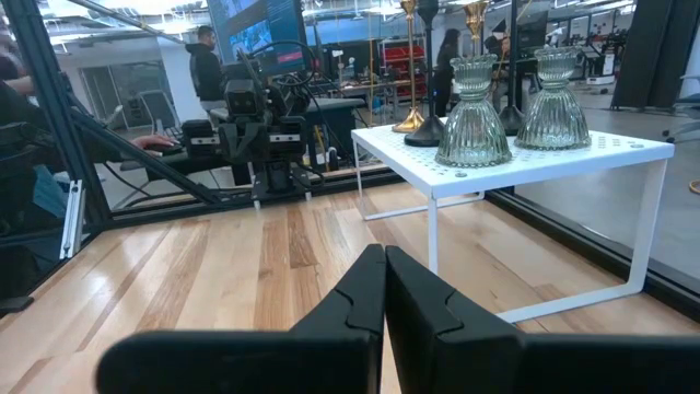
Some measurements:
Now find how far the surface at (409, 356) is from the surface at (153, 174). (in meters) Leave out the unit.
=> 0.841
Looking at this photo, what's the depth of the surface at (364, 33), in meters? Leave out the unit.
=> 4.278
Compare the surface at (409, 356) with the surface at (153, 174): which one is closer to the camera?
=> surface at (409, 356)
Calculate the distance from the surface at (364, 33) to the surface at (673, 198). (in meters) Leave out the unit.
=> 3.422
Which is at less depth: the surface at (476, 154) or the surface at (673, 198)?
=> surface at (476, 154)
